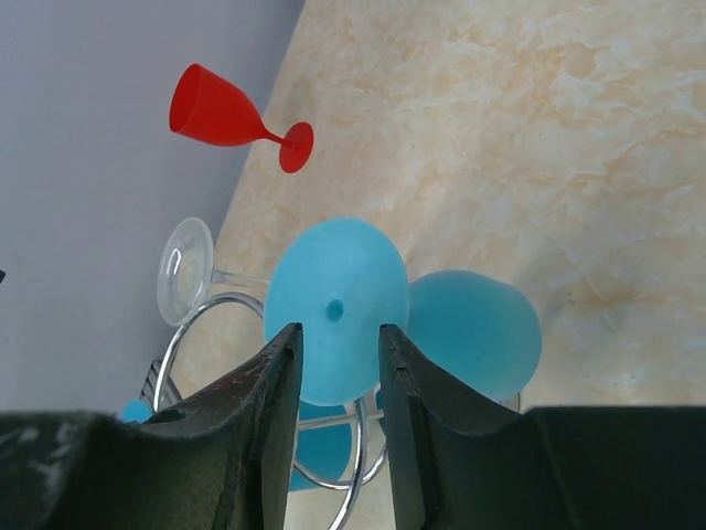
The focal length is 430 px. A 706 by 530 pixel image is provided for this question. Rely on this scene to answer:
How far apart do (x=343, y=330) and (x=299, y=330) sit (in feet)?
0.11

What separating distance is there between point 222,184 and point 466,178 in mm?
494

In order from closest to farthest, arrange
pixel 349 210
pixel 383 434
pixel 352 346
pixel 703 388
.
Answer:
pixel 352 346 → pixel 703 388 → pixel 383 434 → pixel 349 210

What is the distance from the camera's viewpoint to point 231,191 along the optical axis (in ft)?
2.56

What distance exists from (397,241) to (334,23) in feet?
1.14

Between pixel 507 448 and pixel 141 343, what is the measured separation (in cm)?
87.6

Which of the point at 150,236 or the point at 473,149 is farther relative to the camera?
the point at 150,236

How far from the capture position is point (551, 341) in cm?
34.1

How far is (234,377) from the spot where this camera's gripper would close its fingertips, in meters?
0.06

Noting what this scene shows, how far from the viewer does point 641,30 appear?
1.075 ft

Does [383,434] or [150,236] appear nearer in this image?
[383,434]

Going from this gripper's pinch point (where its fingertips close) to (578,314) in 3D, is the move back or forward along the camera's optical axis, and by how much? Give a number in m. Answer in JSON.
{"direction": "forward", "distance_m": 0.181}

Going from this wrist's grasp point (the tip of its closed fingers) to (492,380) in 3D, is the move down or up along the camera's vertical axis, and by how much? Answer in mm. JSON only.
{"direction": "down", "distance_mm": 39}

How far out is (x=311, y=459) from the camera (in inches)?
15.13

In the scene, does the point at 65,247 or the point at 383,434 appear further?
the point at 65,247

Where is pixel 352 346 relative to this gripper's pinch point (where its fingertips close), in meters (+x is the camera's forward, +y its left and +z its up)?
(0.015, -0.004, -0.009)

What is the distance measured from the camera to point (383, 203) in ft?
1.60

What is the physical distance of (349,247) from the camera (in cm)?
17.3

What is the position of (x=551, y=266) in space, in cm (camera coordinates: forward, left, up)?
(35.0, -16.1, 0.2)

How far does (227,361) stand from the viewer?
65.5 cm

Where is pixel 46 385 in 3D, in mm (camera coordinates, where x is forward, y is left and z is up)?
(729, 523, -200)

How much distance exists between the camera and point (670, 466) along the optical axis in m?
0.03

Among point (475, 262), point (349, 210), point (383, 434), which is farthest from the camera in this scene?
point (349, 210)

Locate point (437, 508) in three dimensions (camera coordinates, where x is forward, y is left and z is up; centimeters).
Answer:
(6.7, -1.3, -3.7)

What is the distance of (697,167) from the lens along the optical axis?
0.957ft

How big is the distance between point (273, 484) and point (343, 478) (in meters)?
0.35

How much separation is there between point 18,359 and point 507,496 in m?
0.85
